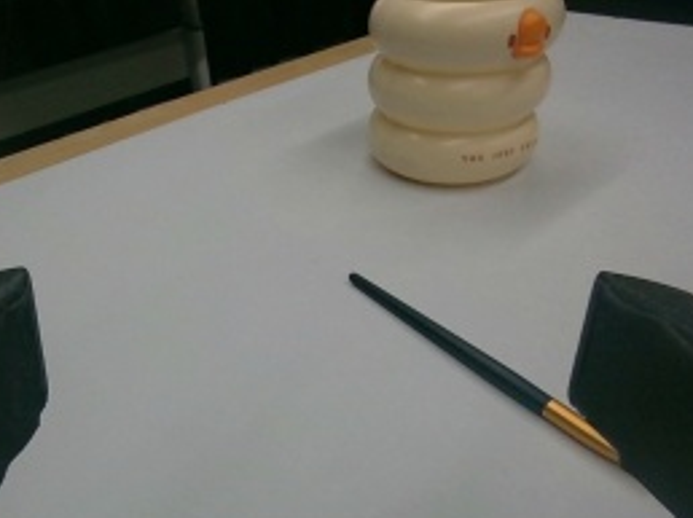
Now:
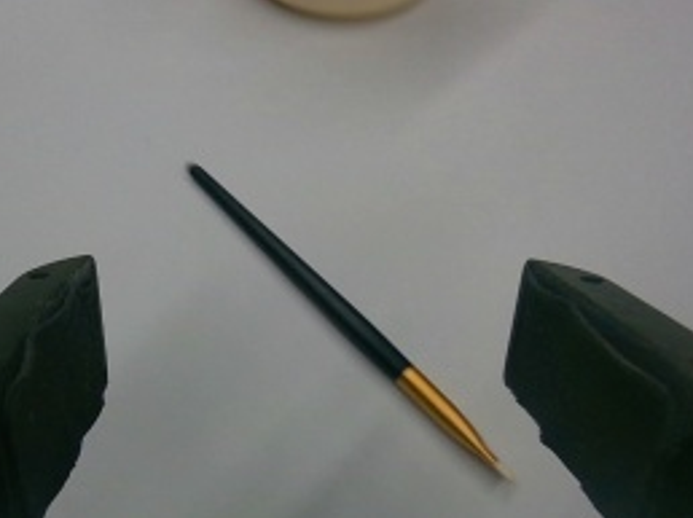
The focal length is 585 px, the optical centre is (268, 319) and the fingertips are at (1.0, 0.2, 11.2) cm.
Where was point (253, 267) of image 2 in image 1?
[405, 336]
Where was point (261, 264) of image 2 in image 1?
[409, 335]
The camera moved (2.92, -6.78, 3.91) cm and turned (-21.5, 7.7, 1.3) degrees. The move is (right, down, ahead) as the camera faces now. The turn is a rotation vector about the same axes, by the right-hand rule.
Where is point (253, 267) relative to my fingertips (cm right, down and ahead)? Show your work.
In image 1: (405, 336)
Lens distortion: small
With the camera's turn undone = (405, 336) rotated by (21.5, -7.7, -1.3) degrees = (327, 107)
Parallax in y = 107 - 267 = -160 px
Pixels from centre = 107 - 319 = -212 px
Depth = (focal length * move down - pixels from centre * move ahead) / parallax = (585 * (-6.78) - (-212) * 3.91) / (-160) = (-3966.3 - (-828.92)) / (-160) = -3137.38 / (-160) = 19.6 cm
Right of the camera = (x - centre x) * depth / focal length = (253 - 268) * 19.6 / 585 = -0.5 cm
Down from the camera = (y - centre y) * depth / focal length = (267 - 319) * 19.6 / 585 = -1.7 cm
Offset = (right, down, depth) - fingertips = (-0.5, -1.7, 19.6) - (1.0, 0.2, 11.2) = (-1.5, -1.9, 8.4) cm
Would the fingertips close on that exact spot? no
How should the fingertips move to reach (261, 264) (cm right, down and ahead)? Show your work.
In image 1: (409, 335)
Lens distortion: small
With the camera's turn undone = (409, 335) rotated by (21.5, -7.7, -1.3) degrees = (331, 106)
Parallax in y = 106 - 264 = -158 px
Pixels from centre = 106 - 319 = -213 px
Depth = (focal length * move down - pixels from centre * move ahead) / parallax = (585 * (-6.78) - (-213) * 3.91) / (-158) = (-3966.3 - (-832.83)) / (-158) = -3133.47 / (-158) = 19.8 cm
Right of the camera = (x - centre x) * depth / focal length = (261 - 268) * 19.8 / 585 = -0.2 cm
Down from the camera = (y - centre y) * depth / focal length = (264 - 319) * 19.8 / 585 = -1.9 cm
Offset = (right, down, depth) - fingertips = (-0.2, -1.9, 19.8) - (1.0, 0.2, 11.2) = (-1.2, -2.1, 8.6) cm
Would the fingertips close on that exact spot? no
